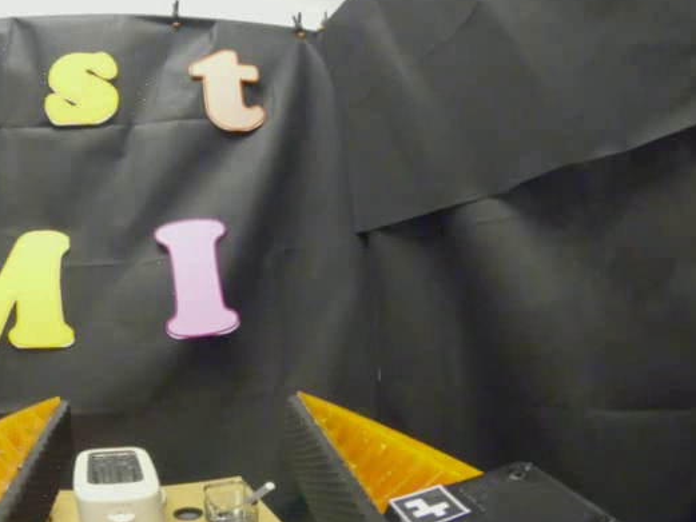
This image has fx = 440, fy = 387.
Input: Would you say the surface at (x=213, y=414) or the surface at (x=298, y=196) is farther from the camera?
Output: The surface at (x=298, y=196).
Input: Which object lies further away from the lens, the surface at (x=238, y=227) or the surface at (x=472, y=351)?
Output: The surface at (x=238, y=227).
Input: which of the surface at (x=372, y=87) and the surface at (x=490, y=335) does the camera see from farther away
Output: The surface at (x=372, y=87).
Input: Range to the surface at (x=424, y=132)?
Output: 939mm.
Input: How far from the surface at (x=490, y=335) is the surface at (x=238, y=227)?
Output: 647mm.
